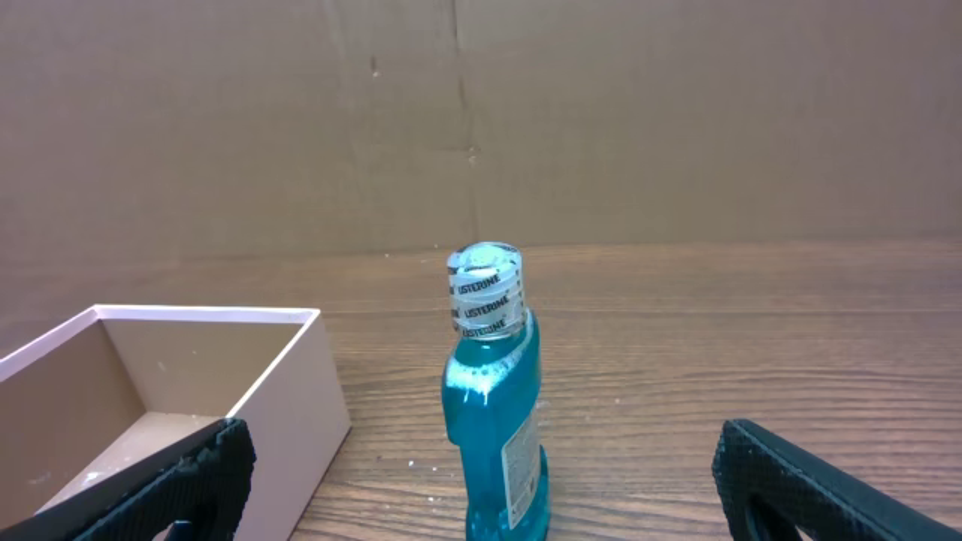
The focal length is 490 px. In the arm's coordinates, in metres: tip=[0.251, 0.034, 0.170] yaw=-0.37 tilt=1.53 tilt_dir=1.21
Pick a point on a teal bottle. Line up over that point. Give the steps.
Teal bottle: pixel (492, 370)
Going straight down, the gripper lands: below the picture
Gap right in the picture ≈ 0.001 m
Gap up in the picture ≈ 0.087 m
Picture right, in the arm's axes = (cos(yaw), sin(yaw)) = (cos(-0.37), sin(-0.37)) = (0.932, -0.362)
Picture up, in the arm's axes = (-sin(yaw), cos(yaw)) = (0.362, 0.932)
Move = gap right × picture right + gap up × picture up = 0.001 × (0.932, -0.362) + 0.087 × (0.362, 0.932) = (0.032, 0.081) m
Target = tip + move = (0.251, 0.034) + (0.032, 0.081) = (0.283, 0.115) m
Distance to move = √(0.032² + 0.081²) = 0.087 m
Lined up already (within 0.02 m)? 0.087 ≥ 0.02, so no
